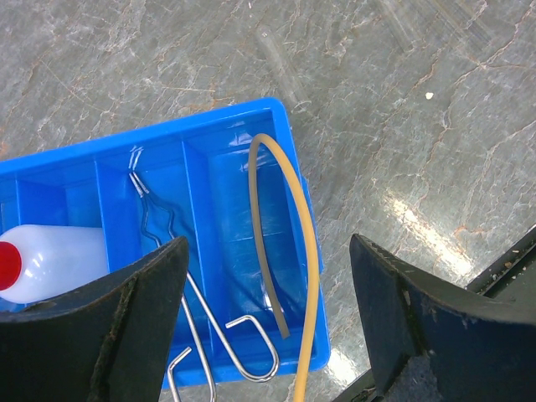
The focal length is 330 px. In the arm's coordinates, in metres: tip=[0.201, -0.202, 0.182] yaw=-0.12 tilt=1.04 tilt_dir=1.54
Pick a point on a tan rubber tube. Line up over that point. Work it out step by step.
Tan rubber tube: pixel (261, 138)
Going straight down, the gripper lands at: (291, 247)
Gap right in the picture ~ -0.021 m
Gap up in the picture ~ 0.084 m
Picture right, in the arm's axes = (cos(yaw), sin(yaw)) = (cos(-0.12), sin(-0.12)) = (0.993, -0.120)
Picture up, in the arm's axes = (-sin(yaw), cos(yaw)) = (0.120, 0.993)
Move = gap right * picture right + gap up * picture up = -0.021 * (0.993, -0.120) + 0.084 * (0.120, 0.993) = (-0.011, 0.086) m
Target = tip + move = (0.201, -0.202) + (-0.011, 0.086) = (0.190, -0.116) m
Distance to move = sqrt((-0.011)**2 + 0.086**2) = 0.087 m
Lined up before moving (within 0.02 m)? 0.087 >= 0.02, so no
